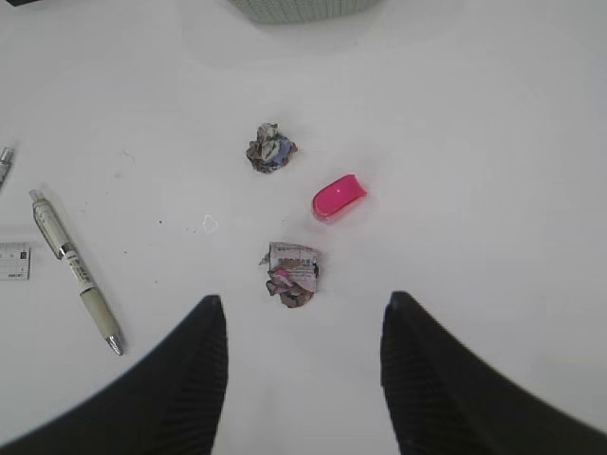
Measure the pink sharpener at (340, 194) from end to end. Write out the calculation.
Real span: about 3.9 cm
Edges: (313, 213), (359, 182)
Apparent span = sqrt((359 - 313)^2 + (213 - 182)^2) = 55 px
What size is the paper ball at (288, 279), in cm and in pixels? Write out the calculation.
Real span: about 4.4 cm
Edges: (286, 305), (292, 244)
Apparent span = sqrt((292 - 286)^2 + (305 - 244)^2) = 61 px
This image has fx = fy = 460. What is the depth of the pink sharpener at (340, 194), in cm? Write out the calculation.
Depth = focal length * real span / apparent span = 460 * 3.9 / 55 = 32.6 cm
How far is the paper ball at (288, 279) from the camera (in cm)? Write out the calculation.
Depth = focal length * real span / apparent span = 460 * 4.4 / 61 = 33.2 cm
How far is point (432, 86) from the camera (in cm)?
35.0
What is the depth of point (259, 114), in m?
0.365
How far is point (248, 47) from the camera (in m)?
0.374
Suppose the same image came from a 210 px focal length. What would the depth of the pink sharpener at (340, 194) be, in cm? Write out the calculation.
Depth = focal length * real span / apparent span = 210 * 3.9 / 55 = 14.9 cm
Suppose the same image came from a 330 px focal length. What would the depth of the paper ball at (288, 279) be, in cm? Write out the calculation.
Depth = focal length * real span / apparent span = 330 * 4.4 / 61 = 23.8 cm
